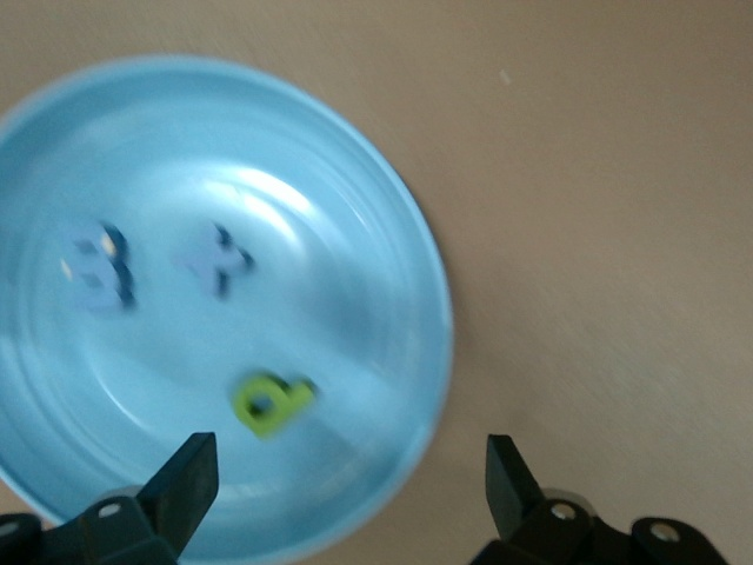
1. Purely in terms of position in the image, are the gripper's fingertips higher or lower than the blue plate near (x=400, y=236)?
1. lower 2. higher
1
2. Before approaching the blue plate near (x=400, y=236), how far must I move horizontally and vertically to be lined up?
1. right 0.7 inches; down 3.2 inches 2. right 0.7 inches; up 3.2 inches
2
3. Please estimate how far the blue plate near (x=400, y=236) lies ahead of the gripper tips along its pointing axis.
0.7 inches
